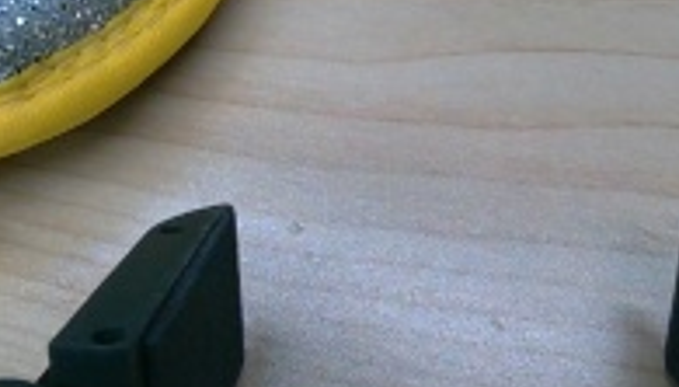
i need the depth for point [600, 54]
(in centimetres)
13
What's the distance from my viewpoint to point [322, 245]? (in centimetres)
12
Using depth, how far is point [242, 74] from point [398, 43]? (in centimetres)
3
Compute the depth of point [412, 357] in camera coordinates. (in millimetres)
107
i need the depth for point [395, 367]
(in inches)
4
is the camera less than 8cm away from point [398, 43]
no
